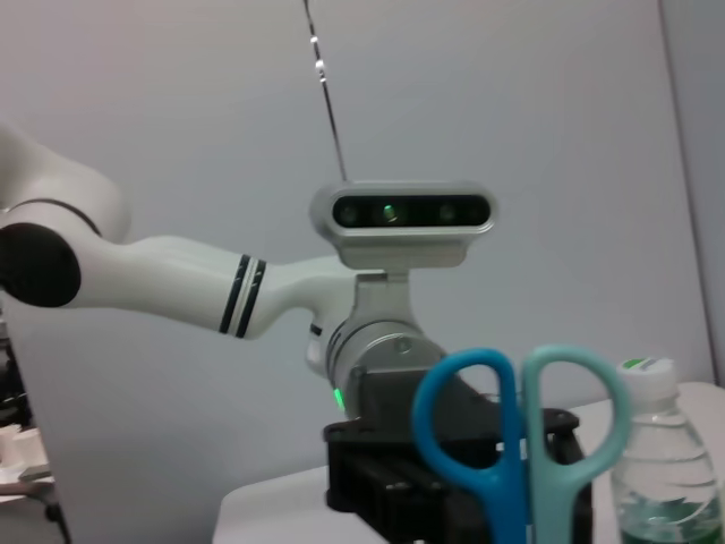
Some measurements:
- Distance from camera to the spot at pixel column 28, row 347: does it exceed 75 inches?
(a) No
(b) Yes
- (a) No
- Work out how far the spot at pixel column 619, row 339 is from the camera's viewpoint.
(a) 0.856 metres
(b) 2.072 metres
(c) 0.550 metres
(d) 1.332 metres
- (a) 0.856 metres
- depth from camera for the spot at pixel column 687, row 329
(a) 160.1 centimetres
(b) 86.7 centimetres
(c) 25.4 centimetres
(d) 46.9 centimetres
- (b) 86.7 centimetres
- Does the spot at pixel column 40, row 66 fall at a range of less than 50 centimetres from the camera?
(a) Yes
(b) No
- (b) No
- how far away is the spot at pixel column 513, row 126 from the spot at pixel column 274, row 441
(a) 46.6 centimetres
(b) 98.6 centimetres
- (a) 46.6 centimetres
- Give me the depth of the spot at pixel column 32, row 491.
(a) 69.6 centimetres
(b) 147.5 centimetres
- (b) 147.5 centimetres
